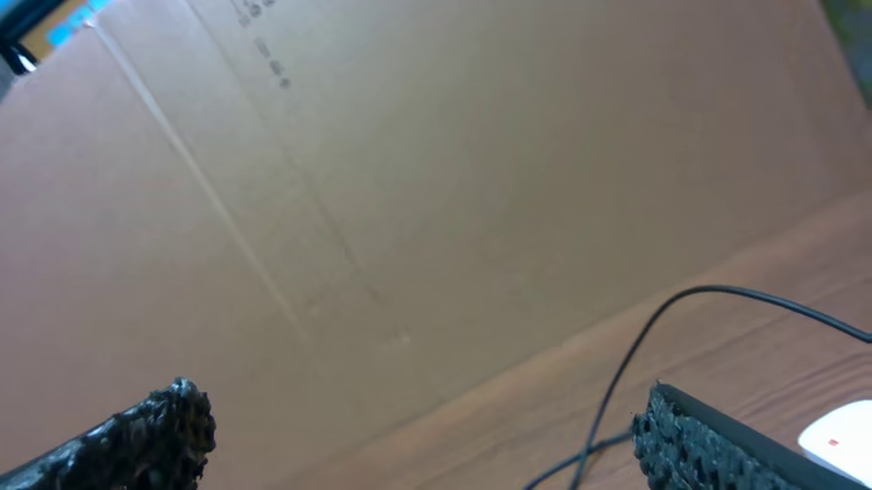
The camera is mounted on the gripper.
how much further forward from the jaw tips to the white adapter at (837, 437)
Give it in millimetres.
Roughly 127 mm
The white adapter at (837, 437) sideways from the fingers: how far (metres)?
0.250 m right
